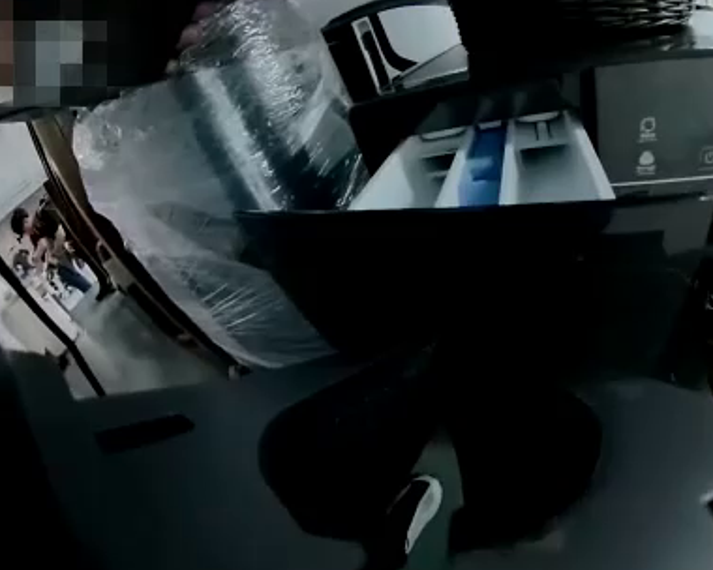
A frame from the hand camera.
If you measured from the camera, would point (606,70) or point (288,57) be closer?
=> point (606,70)
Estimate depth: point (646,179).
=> around 120 mm
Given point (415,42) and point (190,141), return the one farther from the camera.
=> point (415,42)
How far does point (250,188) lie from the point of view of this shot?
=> around 509 mm
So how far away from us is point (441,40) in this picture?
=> around 755 mm
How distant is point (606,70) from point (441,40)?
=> around 1024 mm
